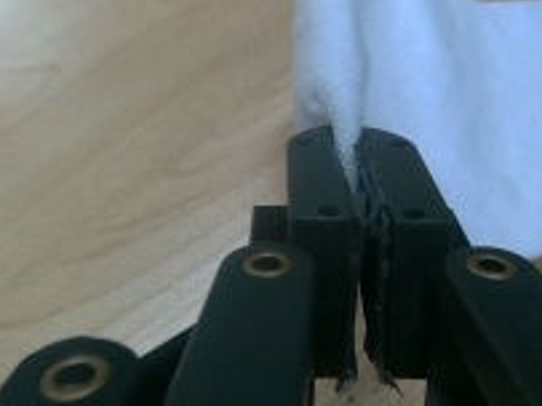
depth of point (x=340, y=324):
3.3 in
distance camera to point (x=447, y=383):
3.1 in
deeper object, point (x=529, y=236) vs point (x=260, y=311):
Point (x=529, y=236)
measured depth of point (x=257, y=12):
7.0 in
point (x=444, y=33) camera range:
6.1 in
